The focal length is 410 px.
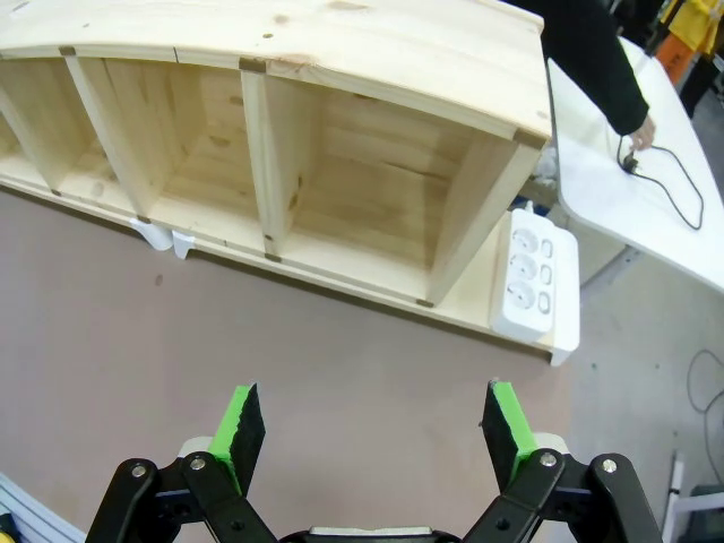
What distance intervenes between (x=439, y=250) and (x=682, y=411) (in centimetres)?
187.7

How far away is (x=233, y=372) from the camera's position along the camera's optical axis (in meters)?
0.477

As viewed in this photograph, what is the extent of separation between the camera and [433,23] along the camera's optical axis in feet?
0.930

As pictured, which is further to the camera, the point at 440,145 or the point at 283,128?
the point at 440,145

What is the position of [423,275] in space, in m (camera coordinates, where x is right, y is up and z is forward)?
(0.073, 0.006, 0.492)

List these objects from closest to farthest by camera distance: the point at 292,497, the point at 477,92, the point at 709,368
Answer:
the point at 477,92, the point at 292,497, the point at 709,368

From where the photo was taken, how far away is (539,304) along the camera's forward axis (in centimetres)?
47.0

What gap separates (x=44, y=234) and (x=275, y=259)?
41.0 centimetres

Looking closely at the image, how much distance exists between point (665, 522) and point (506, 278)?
5.667 feet

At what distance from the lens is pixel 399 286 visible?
48.4 centimetres

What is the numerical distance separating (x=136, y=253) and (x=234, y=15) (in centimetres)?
38.6

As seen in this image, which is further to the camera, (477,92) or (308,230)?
(308,230)

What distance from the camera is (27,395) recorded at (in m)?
0.410

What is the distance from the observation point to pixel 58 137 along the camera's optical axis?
0.451 meters

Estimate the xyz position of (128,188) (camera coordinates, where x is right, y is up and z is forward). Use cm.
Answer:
(-28.0, 11.0, 42.8)

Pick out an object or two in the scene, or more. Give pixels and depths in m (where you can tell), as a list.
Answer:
- white power strip (533, 278): 0.486 m
- cable (670, 190)
- white side table (598, 186): 0.742 m

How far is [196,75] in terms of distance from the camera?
469 mm

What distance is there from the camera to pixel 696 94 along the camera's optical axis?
96.40 inches
